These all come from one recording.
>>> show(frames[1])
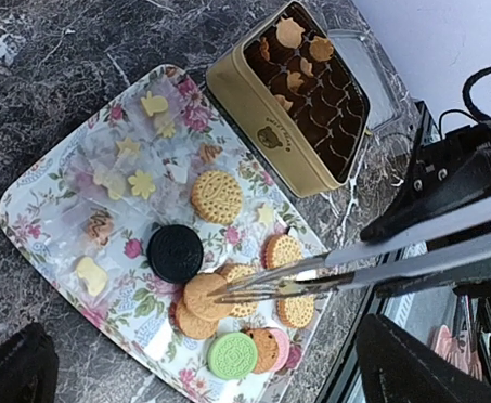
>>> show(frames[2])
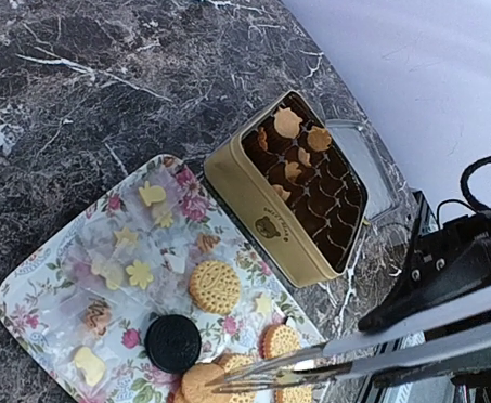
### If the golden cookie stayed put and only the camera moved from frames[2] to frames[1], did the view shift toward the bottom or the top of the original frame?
The bottom.

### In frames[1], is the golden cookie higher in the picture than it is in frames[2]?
Yes.

